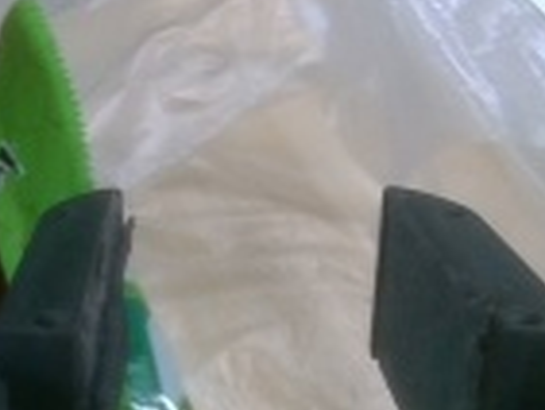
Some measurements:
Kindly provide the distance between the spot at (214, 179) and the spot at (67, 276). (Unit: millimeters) Straight line: 258 mm.
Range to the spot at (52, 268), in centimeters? 8 cm.
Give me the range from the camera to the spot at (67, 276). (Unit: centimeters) Depth: 8 cm.
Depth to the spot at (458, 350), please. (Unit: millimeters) The spot at (458, 350) sits about 81 mm away.
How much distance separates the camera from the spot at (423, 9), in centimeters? It's roughly 17 cm from the lens.
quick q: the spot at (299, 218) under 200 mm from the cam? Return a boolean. False
